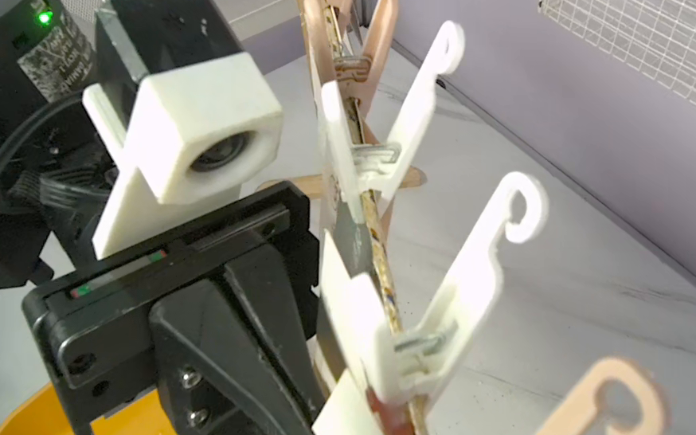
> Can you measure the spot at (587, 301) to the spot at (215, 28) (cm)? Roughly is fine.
58
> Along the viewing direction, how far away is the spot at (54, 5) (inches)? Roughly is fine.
8
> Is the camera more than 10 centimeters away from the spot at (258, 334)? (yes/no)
yes
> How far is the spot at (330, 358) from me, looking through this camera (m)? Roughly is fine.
0.17
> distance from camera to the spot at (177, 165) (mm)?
135
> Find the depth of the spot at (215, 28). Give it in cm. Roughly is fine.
14
